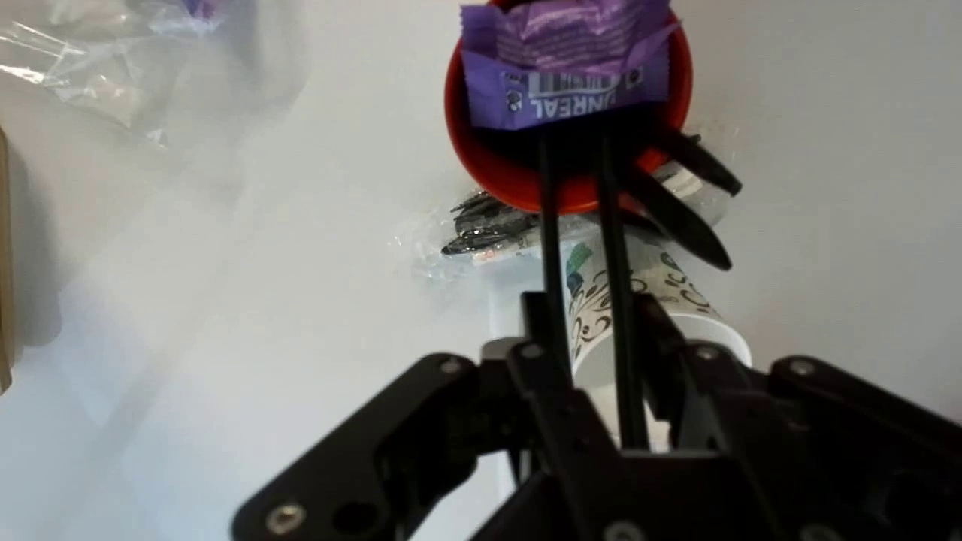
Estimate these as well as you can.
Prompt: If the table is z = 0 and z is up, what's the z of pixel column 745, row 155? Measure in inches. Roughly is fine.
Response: 0

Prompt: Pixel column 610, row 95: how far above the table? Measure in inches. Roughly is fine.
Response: 5

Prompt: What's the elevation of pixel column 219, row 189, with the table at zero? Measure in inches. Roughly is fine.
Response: 0

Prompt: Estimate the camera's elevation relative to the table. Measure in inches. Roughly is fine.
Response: 12

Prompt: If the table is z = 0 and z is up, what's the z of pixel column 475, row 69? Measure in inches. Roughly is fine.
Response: 5

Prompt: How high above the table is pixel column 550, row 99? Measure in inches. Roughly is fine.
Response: 5

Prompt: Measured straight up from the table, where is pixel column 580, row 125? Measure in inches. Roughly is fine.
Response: 4

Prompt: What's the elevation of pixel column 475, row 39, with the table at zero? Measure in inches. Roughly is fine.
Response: 5

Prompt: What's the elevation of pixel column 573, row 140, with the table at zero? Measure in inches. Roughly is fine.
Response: 4

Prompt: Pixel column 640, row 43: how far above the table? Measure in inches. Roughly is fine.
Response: 4

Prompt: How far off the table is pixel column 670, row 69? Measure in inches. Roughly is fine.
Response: 4

